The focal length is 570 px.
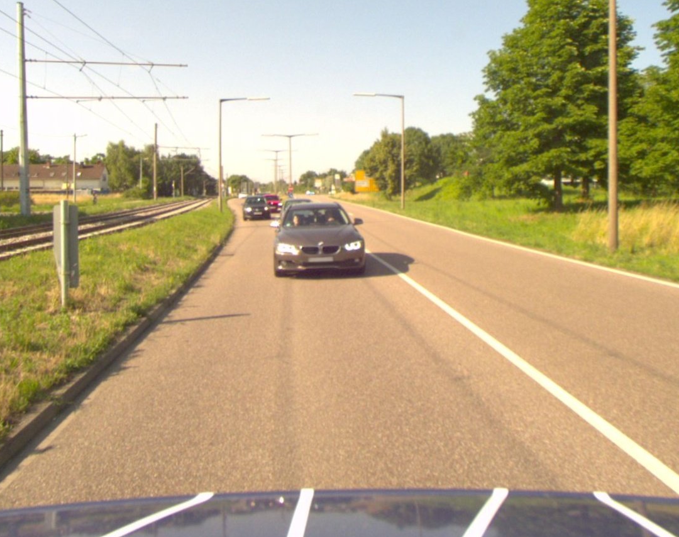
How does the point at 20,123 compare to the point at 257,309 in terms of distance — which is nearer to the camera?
the point at 257,309

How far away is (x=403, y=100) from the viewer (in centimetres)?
4222

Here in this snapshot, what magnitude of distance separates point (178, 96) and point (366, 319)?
21763 mm

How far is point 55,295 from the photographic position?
22.0ft

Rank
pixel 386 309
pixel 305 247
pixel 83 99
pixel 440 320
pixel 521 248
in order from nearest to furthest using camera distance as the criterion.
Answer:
pixel 440 320
pixel 386 309
pixel 305 247
pixel 521 248
pixel 83 99

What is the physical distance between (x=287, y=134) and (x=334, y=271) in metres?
62.6

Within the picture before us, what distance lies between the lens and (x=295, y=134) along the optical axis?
7106cm

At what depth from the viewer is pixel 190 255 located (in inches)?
573

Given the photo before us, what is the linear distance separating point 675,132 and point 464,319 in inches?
649

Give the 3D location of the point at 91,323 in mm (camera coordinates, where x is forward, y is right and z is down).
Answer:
(6890, -3030, 653)

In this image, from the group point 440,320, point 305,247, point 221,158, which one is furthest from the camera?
point 221,158

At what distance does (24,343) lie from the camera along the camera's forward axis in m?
5.53

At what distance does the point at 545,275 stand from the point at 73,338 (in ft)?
28.9

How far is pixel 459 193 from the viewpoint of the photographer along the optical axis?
60812 mm

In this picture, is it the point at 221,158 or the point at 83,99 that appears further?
the point at 221,158

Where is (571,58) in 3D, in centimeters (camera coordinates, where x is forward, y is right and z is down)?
(2698, 1098, -1002)

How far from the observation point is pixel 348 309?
853 centimetres

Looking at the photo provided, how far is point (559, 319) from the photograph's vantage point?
7.73 m

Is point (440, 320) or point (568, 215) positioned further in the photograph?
point (568, 215)

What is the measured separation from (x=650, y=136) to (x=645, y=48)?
5.62 metres

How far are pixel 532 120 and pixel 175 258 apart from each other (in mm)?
17874

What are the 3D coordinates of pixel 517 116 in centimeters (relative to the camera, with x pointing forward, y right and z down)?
(2494, 772, -671)

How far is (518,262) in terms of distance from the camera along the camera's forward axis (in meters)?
13.7
